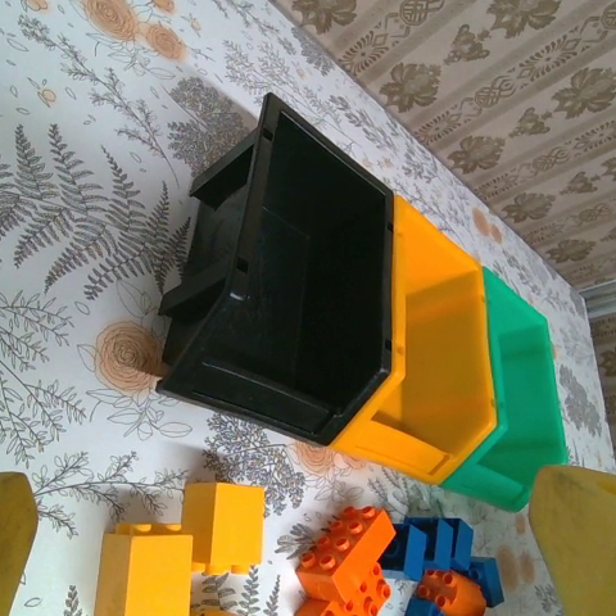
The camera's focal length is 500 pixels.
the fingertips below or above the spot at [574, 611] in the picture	above
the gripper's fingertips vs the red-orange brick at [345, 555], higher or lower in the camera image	higher
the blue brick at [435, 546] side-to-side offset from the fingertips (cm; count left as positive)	-11.3
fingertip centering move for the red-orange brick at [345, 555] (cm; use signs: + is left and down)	[-4.1, +19.0]
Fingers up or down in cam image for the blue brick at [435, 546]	down
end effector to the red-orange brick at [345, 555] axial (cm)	13.4
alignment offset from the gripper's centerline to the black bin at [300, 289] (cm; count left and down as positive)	[-1.9, +8.0]
